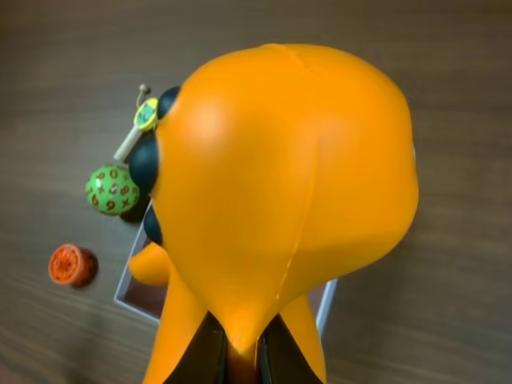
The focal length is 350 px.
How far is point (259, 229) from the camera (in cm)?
7.1
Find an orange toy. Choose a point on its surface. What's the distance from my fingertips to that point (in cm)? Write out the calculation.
Where the fingertips would meet: at (248, 317), depth ≈ 9.5 cm
Orange toy: at (285, 188), depth ≈ 6.9 cm
Ahead = object depth − fingertip depth = 6.9 − 9.5 = -2.6 cm
Right of the fingertips ≈ 0.7 cm
Down from the fingertips ≈ -3.5 cm
Total distance = √(ahead² + right² + down²) = √((-2.6)² + 0.7² + (-3.5)²) = 4.4 cm
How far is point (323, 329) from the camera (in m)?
0.356
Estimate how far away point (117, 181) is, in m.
0.418
